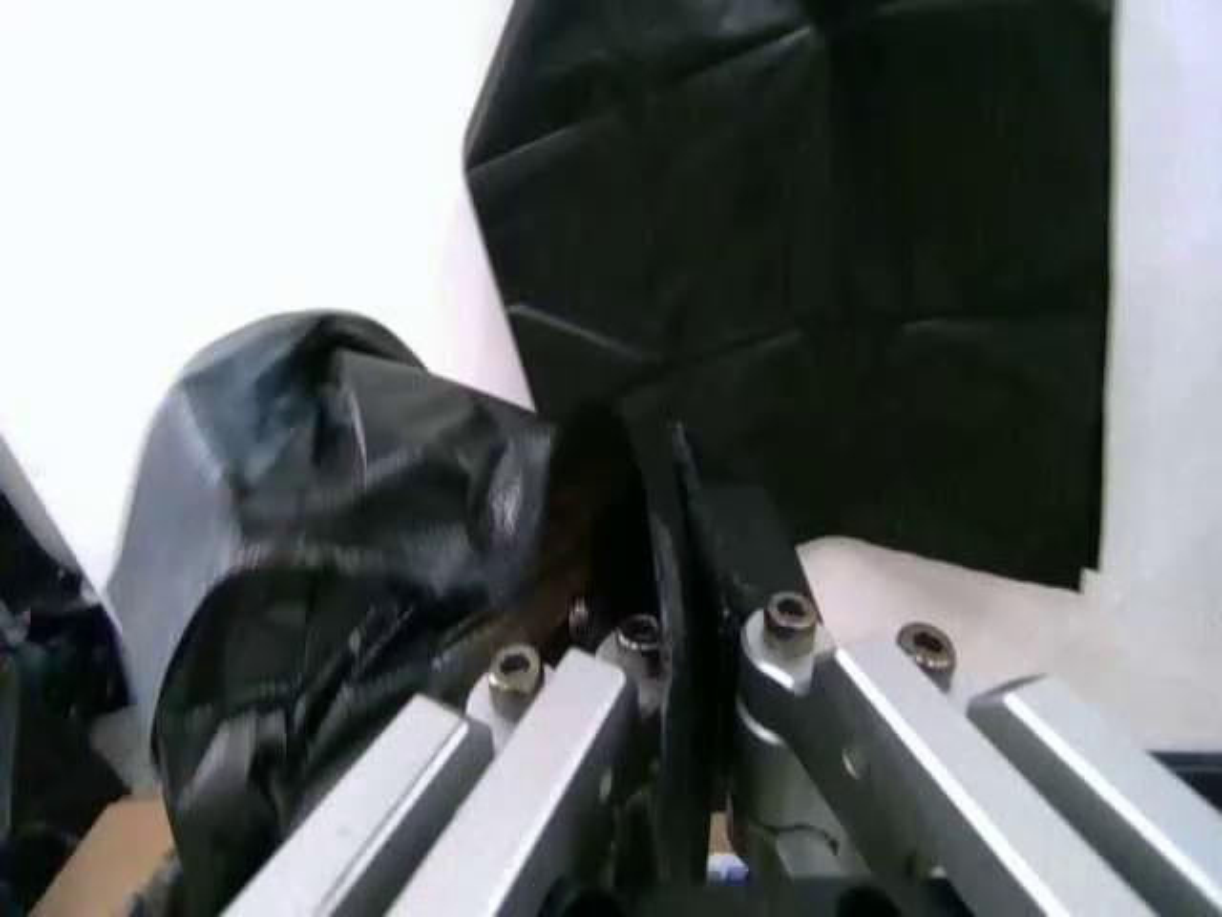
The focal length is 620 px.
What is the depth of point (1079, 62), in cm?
24.6
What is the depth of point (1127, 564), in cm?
37.4
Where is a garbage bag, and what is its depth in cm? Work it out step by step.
Location: (799, 230)
Edges: (499, 287), (1107, 292)
Apparent span = sqrt((1107 - 499)^2 + (292 - 287)^2) = 608 px
Real span ≈ 29.6 cm
Depth = focal length * real span / apparent span = 620 * 29.6 / 608 = 30.2 cm
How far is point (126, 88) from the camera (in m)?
0.434
